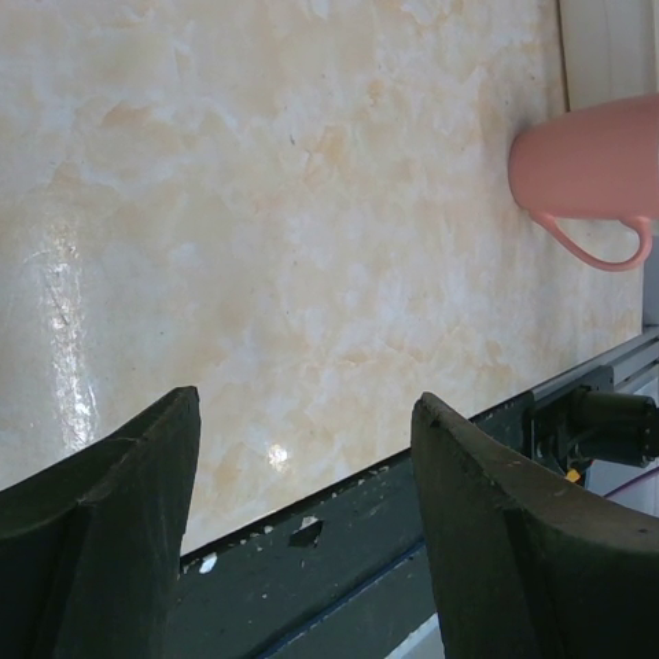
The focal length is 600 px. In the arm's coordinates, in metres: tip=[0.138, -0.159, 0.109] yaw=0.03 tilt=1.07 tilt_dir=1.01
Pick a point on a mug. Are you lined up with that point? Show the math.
Mug: at (600, 164)
Where the gripper would land if lowered straight down: (106, 370)
Gap right in the image: about 0.309 m
Gap up in the image: about 0.115 m
Image right, in the arm's axes = (cos(yaw), sin(yaw)) = (cos(0.03), sin(0.03)) = (1.000, 0.030)
Image up, in the arm's axes = (-sin(yaw), cos(yaw)) = (-0.030, 1.000)
Move = gap right * image right + gap up * image up = 0.309 * (1.000, 0.030) + 0.115 * (-0.030, 1.000) = (0.306, 0.124) m
New position = tip + move = (0.138, -0.159) + (0.306, 0.124) = (0.444, -0.035) m
Distance to move = sqrt(0.306^2 + 0.124^2) = 0.330 m
Lined up (within 0.02 m)? 0.330 >= 0.02, so no
